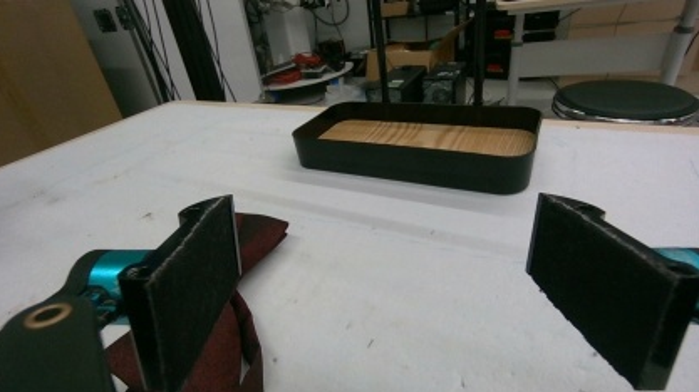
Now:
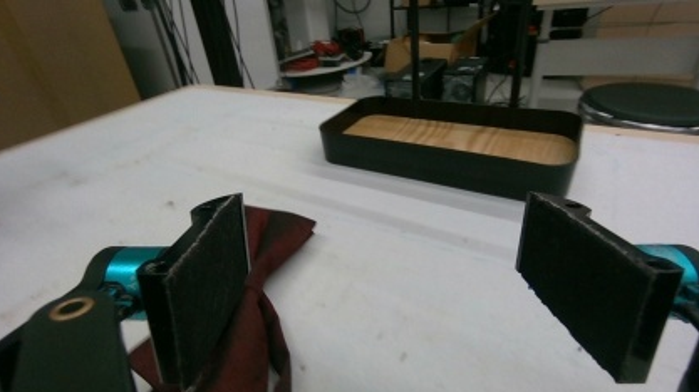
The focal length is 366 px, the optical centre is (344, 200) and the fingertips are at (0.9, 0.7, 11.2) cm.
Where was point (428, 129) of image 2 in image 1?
[399, 131]
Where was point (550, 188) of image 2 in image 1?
[513, 179]
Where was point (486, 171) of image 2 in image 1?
[453, 167]
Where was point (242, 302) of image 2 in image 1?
[224, 303]
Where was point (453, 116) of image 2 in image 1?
[422, 117]
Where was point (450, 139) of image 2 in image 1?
[419, 139]
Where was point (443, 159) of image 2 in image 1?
[412, 158]
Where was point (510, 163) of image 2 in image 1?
[475, 157]
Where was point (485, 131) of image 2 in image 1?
[452, 129]
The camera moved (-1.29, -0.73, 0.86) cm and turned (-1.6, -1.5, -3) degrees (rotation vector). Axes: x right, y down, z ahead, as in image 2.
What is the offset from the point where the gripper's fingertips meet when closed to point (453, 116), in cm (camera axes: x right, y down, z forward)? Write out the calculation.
In image 1: (422, 117)
Lens distortion: small
Without the rotation = (422, 117) rotated by (1.6, 1.5, 3) degrees = (437, 110)
Disparity in x = 437 - 453 = -16 px
Pixels from centre = 437 - 344 = 93 px
Depth = (focal length * move right - pixels from centre * move ahead) / disparity = (366 * (-1.29) - 93 * 0.86) / (-16) = (-472.14 - 79.98) / (-16) = -552.12 / (-16) = 34.5 cm
Right of the camera = (x - centre x) * depth / focal length = (453 - 344) * 34.5 / 366 = 10.3 cm
Down from the camera = (y - centre y) * depth / focal length = (116 - 200) * 34.5 / 366 = -7.9 cm
From the fingertips = (right, down, depth) - fingertips = (10.3, -7.9, 34.5) - (0.9, 0.7, 11.2) = (9.4, -8.6, 23.3) cm
Between the fingers? no
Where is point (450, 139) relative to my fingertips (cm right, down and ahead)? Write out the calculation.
In image 1: (419, 139)
Lens distortion: small
Without the rotation = (419, 139) rotated by (1.6, 1.5, 3) degrees = (433, 132)
Disparity in x = 433 - 450 = -17 px
Pixels from centre = 433 - 344 = 89 px
Depth = (focal length * move right - pixels from centre * move ahead) / disparity = (366 * (-1.29) - 89 * 0.86) / (-17) = (-472.14 - 76.54) / (-17) = -548.68 / (-17) = 32.3 cm
Right of the camera = (x - centre x) * depth / focal length = (450 - 344) * 32.3 / 366 = 9.4 cm
Down from the camera = (y - centre y) * depth / focal length = (139 - 200) * 32.3 / 366 = -5.4 cm
From the fingertips = (right, down, depth) - fingertips = (9.4, -5.4, 32.3) - (0.9, 0.7, 11.2) = (8.5, -6.1, 21.1) cm
Between the fingers? no
